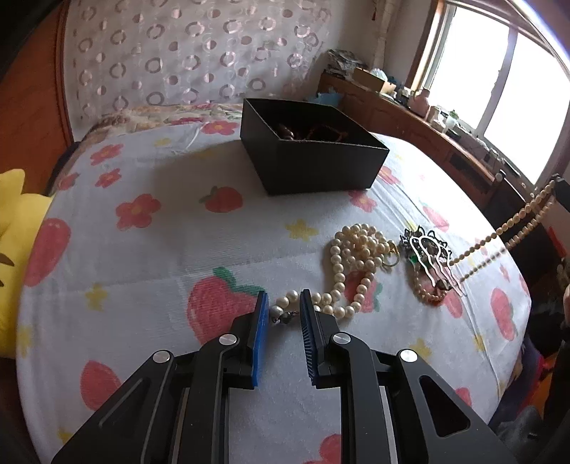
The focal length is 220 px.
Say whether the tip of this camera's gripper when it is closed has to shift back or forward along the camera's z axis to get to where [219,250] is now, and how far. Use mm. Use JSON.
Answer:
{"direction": "forward", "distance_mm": 19}

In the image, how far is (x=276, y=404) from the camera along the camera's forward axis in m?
0.094

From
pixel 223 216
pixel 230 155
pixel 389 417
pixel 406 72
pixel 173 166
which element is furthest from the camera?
pixel 406 72

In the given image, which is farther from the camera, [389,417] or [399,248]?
[399,248]

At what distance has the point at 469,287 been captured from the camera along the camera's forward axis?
0.577ft

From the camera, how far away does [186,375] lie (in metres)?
0.062

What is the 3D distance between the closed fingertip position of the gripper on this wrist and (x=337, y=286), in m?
0.039

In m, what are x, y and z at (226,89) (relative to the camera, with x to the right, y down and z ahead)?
(-0.523, -1.367, 1.556)

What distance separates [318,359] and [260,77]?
216.1 cm

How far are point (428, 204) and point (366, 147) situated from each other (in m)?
0.151

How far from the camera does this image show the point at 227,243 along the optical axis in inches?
6.07

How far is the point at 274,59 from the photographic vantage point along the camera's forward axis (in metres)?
1.453

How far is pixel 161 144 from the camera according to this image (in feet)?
0.749

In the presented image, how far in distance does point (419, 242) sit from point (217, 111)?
1190mm

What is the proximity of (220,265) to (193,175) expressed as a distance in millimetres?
108

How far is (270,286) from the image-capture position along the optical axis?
0.459 ft

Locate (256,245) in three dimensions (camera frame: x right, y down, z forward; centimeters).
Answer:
(-2.1, 0.1, 15.8)

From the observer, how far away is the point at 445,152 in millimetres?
995

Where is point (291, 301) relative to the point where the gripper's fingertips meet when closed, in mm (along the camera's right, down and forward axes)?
(5, 1, 1)

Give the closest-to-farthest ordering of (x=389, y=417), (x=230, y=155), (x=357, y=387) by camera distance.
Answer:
(x=357, y=387)
(x=389, y=417)
(x=230, y=155)

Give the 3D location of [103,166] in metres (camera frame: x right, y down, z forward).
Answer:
(-0.219, -0.092, 0.185)

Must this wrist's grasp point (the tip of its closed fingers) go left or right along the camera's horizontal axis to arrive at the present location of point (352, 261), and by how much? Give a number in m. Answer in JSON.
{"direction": "right", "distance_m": 0.051}

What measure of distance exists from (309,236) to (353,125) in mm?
165

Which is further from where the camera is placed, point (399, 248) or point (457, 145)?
point (457, 145)

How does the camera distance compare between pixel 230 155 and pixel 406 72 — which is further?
pixel 406 72

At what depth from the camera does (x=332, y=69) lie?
5.343 ft

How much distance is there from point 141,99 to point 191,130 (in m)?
1.804
